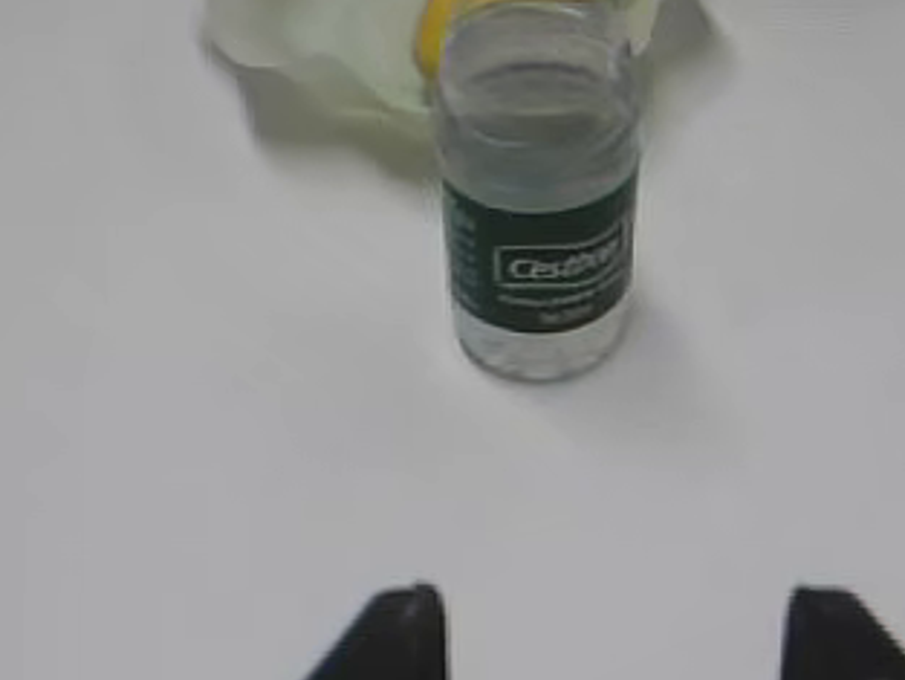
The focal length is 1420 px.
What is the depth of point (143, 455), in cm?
44.0
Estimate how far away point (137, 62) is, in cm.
57.5
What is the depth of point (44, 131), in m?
0.545
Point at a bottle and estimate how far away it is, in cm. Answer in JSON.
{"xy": [536, 73], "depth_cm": 38.2}
